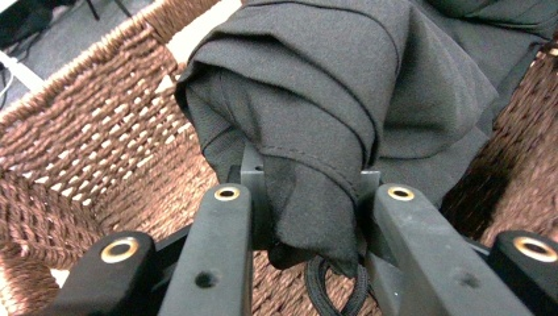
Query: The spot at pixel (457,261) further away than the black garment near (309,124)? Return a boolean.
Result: False
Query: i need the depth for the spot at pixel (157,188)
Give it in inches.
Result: 10.5 in.
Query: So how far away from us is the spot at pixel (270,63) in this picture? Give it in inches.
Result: 3.3 in.
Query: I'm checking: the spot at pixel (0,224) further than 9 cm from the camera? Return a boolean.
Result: True
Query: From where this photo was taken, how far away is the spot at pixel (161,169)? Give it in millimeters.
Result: 278 mm.
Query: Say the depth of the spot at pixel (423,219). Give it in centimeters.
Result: 6.9 cm.
